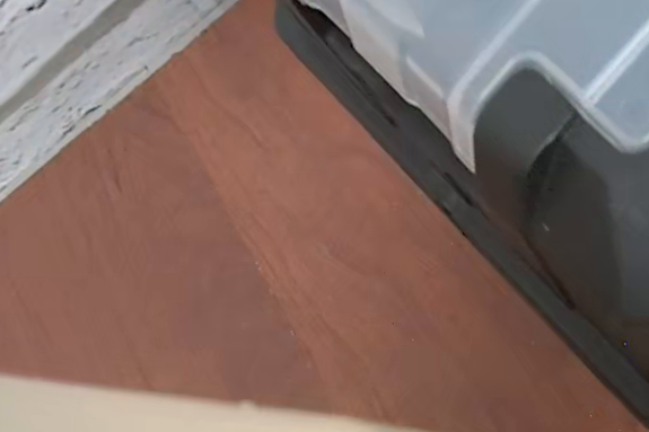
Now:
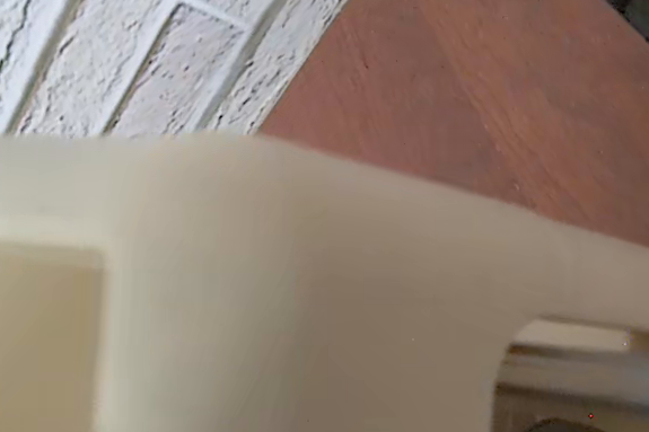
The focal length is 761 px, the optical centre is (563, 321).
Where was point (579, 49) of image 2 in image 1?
[364, 208]
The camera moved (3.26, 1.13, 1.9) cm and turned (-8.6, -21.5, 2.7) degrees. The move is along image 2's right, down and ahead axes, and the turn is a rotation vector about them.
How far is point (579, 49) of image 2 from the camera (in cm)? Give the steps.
In image 1: (364, 208)
Lens distortion: small, but non-square pixels can throw off triangulation
Depth ~ 35.1 cm
